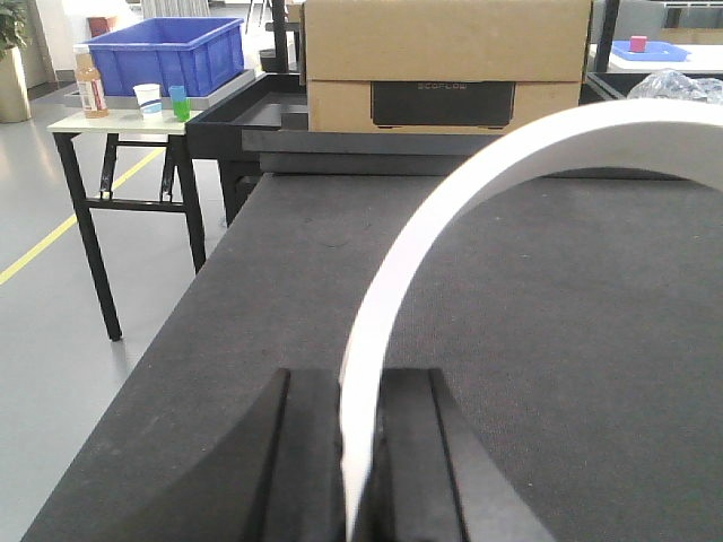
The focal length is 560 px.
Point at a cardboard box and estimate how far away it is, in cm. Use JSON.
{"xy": [446, 55], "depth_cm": 93.1}
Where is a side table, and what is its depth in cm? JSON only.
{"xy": [102, 117], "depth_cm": 154.6}
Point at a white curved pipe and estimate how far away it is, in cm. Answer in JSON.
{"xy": [475, 175], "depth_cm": 11.1}
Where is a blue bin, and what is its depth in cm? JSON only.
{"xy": [170, 51], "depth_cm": 150.5}
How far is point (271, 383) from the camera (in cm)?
10.0
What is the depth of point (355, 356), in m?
0.10
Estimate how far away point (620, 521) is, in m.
0.40
